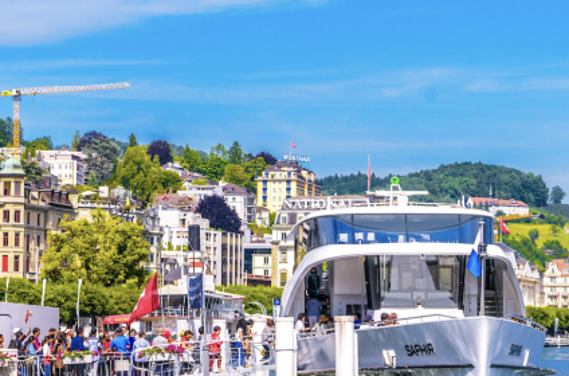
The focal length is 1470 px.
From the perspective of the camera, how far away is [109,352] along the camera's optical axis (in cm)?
4212

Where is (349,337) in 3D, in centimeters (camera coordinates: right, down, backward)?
(146, 337, -3318)

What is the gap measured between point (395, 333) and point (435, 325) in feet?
4.95

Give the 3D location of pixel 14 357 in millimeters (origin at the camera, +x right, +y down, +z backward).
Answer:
(-7433, 4669, -40322)

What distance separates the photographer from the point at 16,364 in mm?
40232

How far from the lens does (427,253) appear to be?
36512 millimetres

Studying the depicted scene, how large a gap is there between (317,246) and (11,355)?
911 centimetres

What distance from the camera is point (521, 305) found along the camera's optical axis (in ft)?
126

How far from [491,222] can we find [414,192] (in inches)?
116

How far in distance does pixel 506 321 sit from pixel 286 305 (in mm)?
9022

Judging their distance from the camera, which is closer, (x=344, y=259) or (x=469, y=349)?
(x=469, y=349)

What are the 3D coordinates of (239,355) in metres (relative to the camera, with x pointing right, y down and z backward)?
(-1.40, 5.19, -45.71)

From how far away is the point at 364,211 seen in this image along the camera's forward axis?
1533 inches

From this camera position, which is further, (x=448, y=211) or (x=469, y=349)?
(x=448, y=211)

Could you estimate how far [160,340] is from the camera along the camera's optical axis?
4424 centimetres

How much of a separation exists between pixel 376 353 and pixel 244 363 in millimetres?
13809

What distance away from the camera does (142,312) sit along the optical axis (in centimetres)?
4460

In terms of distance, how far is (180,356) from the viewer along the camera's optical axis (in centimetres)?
4348

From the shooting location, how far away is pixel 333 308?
39424 millimetres

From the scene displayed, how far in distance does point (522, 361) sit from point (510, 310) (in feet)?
9.30
